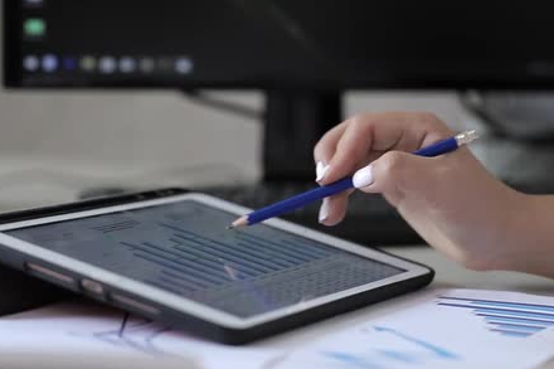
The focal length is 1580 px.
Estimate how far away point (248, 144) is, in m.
1.90
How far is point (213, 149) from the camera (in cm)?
191.8
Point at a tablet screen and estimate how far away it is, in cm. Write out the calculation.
Location: (209, 257)
Edge pixels: (1, 231), (402, 272)
Size in pixels = √((402 - 1)² + (272 - 231)²) = 403 px
Physical size ≈ 22.9 cm
Depth = focal length · physical size / size in pixels = 1580 · 22.9 / 403 = 89.8 cm
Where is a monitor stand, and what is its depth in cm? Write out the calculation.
Location: (296, 131)
Edge pixels: (272, 180), (316, 91)
Size in pixels = √((316 - 272)² + (180 - 91)²) = 99 px
Physical size ≈ 8.8 cm
Depth = focal length · physical size / size in pixels = 1580 · 8.8 / 99 = 140.4 cm
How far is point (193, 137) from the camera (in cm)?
192.3
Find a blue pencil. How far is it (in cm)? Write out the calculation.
Location: (344, 184)
Edge pixels: (228, 227), (475, 134)
Size in pixels = √((475 - 228)² + (227 - 134)²) = 264 px
Physical size ≈ 15.8 cm
Depth = focal length · physical size / size in pixels = 1580 · 15.8 / 264 = 94.6 cm
